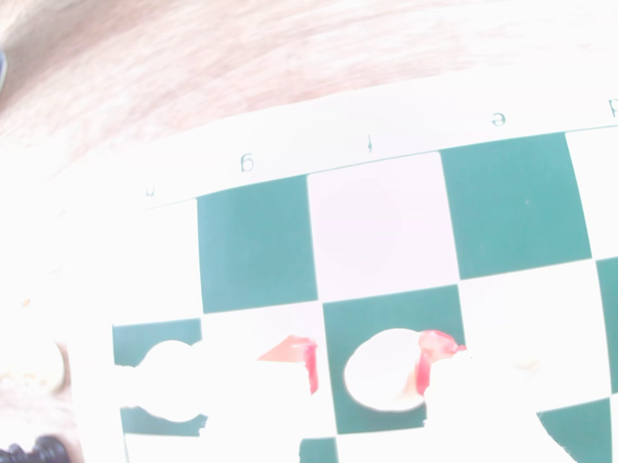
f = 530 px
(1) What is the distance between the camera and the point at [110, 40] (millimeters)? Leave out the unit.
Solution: 199
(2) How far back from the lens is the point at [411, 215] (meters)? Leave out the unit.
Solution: 0.142
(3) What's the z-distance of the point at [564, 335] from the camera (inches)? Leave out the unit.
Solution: 4.8
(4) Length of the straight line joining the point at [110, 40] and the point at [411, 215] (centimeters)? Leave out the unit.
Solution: 15.2
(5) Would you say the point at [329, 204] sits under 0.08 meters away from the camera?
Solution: no
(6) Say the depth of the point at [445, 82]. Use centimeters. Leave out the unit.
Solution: 14.7
